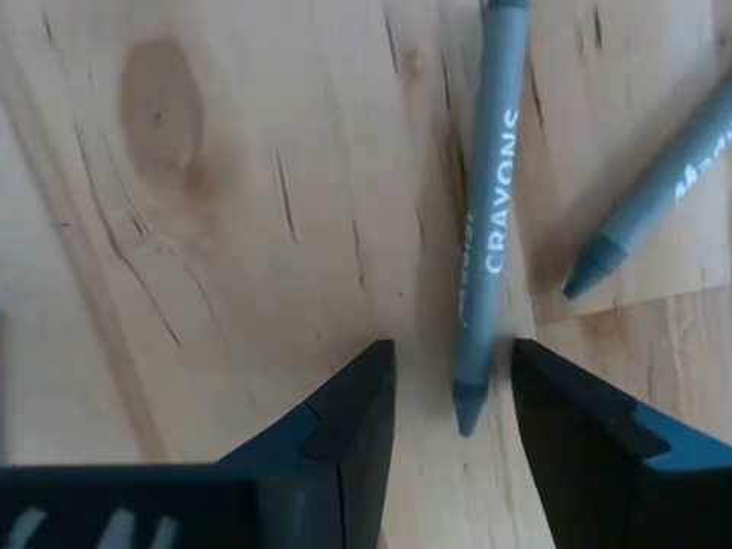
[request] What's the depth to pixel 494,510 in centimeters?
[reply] 11.3 centimetres
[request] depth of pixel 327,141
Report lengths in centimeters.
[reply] 9.9 centimetres
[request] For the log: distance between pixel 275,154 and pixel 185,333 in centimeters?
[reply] 4.3 centimetres
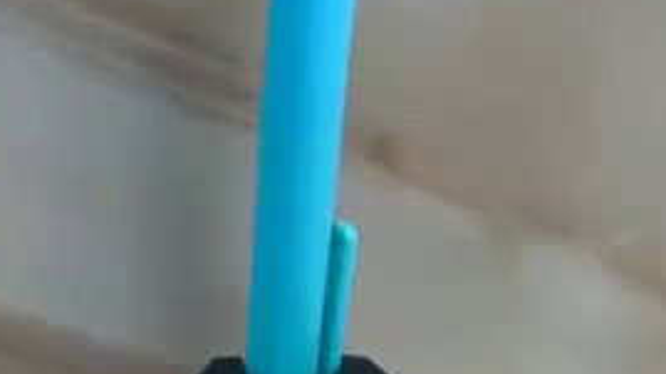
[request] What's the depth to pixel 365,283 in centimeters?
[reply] 11.8 centimetres
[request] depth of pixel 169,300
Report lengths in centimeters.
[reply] 11.3 centimetres
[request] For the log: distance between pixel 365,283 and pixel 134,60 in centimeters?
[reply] 4.6 centimetres
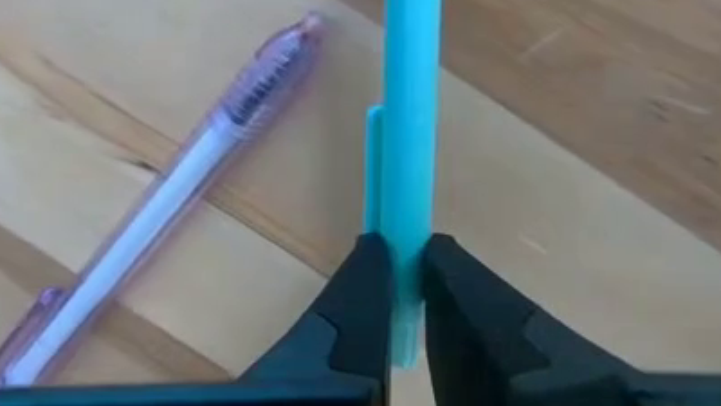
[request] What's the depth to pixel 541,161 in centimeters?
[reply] 11.5 centimetres
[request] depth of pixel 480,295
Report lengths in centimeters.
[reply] 8.2 centimetres
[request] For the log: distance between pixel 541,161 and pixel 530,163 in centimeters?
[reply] 0.2 centimetres
